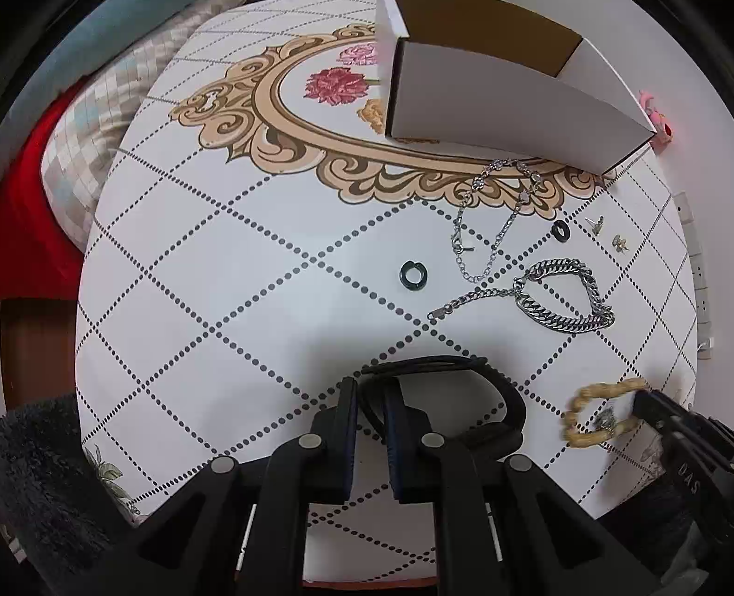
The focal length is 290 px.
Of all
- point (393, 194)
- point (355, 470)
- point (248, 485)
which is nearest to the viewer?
point (248, 485)

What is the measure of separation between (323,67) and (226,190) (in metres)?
0.123

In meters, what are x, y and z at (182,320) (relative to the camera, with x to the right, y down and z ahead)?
(-0.099, 0.011, 0.129)

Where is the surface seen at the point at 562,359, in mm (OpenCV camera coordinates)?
(112, 34, 133)

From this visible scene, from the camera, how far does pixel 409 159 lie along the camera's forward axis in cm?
14.8

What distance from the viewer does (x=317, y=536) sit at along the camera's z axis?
11.3cm

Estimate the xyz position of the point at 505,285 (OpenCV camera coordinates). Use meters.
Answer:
(0.073, -0.007, 0.138)

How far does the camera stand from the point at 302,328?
131 mm

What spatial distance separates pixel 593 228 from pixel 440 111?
129mm

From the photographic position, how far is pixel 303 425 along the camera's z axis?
0.407ft

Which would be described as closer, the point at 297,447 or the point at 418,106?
the point at 297,447

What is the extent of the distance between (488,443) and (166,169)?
0.813ft

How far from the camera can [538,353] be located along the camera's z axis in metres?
0.133

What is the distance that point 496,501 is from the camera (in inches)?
2.39

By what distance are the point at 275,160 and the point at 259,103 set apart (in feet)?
0.194

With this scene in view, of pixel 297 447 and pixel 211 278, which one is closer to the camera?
pixel 297 447

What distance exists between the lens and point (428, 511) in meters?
0.118

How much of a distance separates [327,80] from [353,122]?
5.2 centimetres

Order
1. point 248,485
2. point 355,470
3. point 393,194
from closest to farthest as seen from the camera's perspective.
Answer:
point 248,485 → point 355,470 → point 393,194

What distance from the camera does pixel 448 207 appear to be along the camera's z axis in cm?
14.4

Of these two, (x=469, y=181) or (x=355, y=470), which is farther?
(x=469, y=181)

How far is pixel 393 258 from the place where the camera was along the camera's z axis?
0.138 m

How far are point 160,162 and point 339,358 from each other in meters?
0.183
